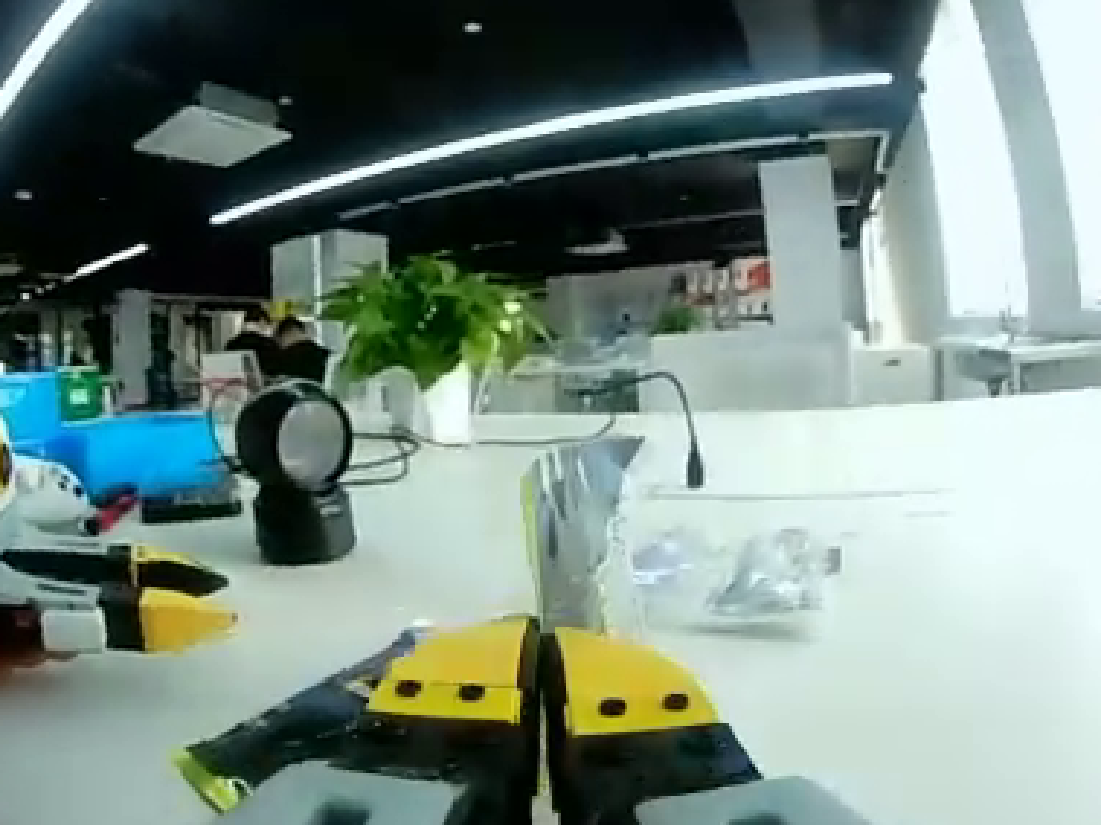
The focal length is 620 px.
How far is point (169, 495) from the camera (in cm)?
50.9
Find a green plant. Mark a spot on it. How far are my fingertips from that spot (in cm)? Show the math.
Where the fingertips would meet: at (617, 578), depth ≈ 12.8 cm
Green plant: at (425, 315), depth ≈ 94.5 cm
Ahead = object depth - fingertip depth = 94.5 - 12.8 = 81.7 cm
Right of the fingertips ≈ -23.1 cm
Down from the fingertips ≈ -7.4 cm
Distance = √(ahead² + right² + down²) = √(81.7² + (-23.1)² + (-7.4)²) = 85.2 cm
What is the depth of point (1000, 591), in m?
0.255
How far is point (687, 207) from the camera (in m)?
5.471
